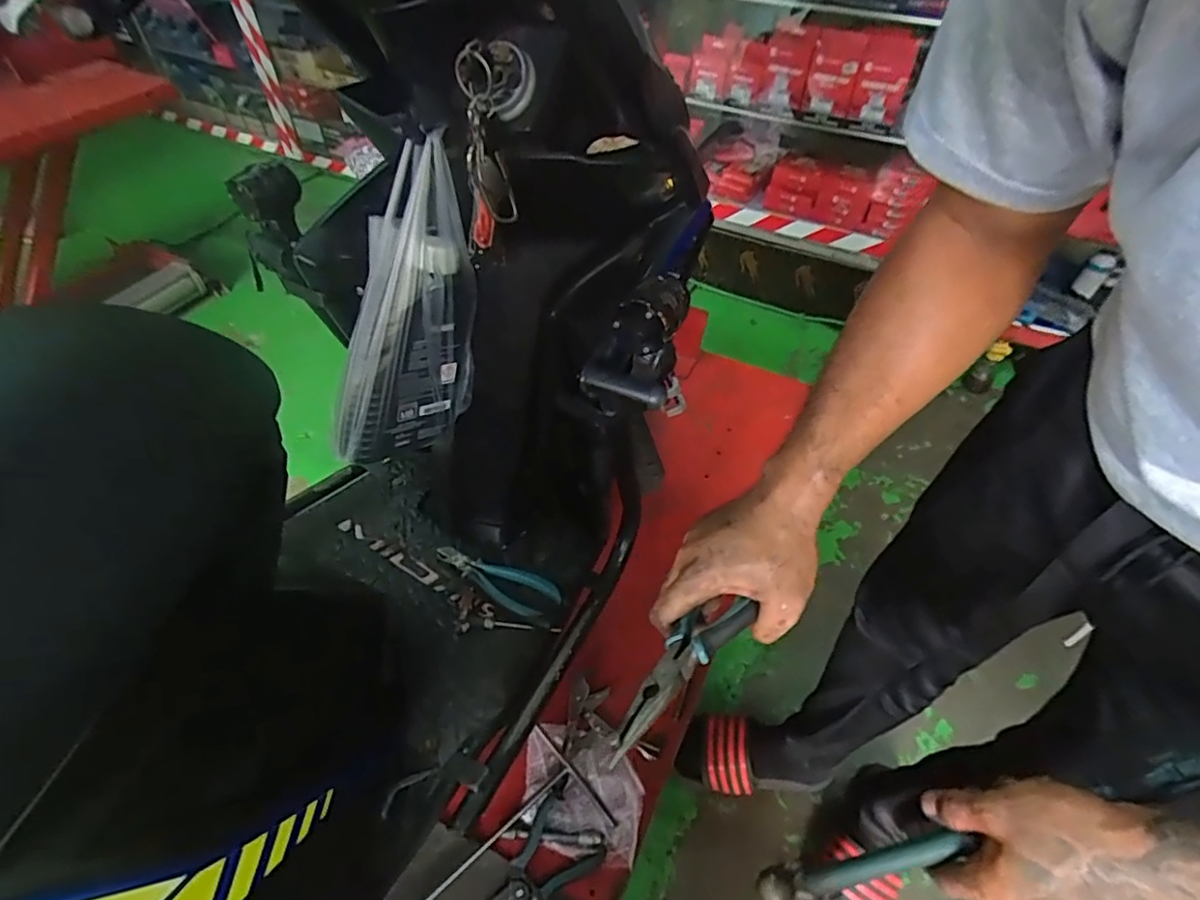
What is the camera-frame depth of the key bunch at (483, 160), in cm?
47.3
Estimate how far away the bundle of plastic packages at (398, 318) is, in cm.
58.6
